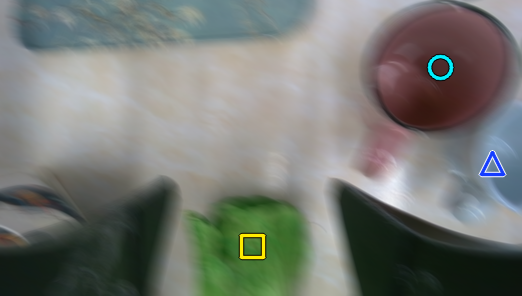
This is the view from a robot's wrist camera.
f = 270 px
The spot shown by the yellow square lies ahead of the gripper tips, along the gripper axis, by 0.4 inches.
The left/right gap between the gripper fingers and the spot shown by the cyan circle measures 6.3 inches to the right.
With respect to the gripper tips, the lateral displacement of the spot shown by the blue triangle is 8.9 inches to the right.
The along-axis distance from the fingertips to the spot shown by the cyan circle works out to 4.8 inches.
